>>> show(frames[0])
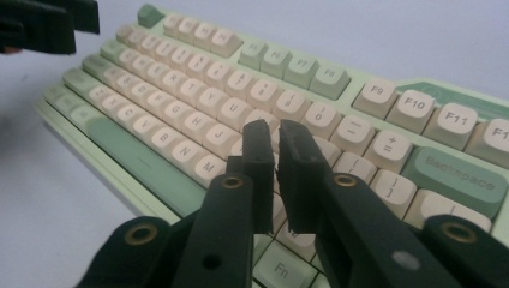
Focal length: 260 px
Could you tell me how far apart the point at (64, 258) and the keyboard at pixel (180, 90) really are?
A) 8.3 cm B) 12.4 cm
B
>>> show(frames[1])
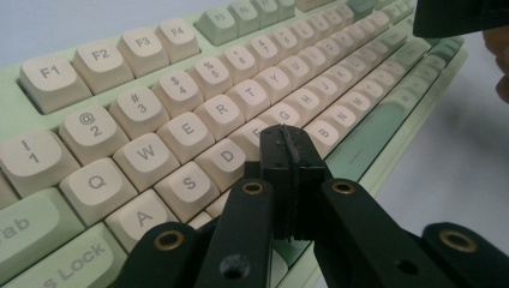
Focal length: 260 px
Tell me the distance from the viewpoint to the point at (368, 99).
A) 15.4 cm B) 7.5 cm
A
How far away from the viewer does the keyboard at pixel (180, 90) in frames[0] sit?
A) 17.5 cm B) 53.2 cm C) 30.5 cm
A
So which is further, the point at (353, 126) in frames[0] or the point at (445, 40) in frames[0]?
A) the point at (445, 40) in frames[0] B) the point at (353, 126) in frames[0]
A
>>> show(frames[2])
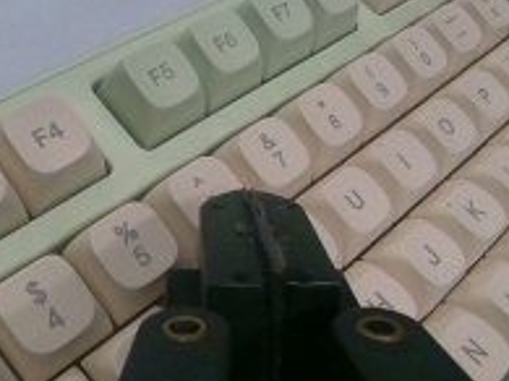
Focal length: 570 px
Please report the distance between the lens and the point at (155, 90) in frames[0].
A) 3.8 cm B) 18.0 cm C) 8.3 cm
B
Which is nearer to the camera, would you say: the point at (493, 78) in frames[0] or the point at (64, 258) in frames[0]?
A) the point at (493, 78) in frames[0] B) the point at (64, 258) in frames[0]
B
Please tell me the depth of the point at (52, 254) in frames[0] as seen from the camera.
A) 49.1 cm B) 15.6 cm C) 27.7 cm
B
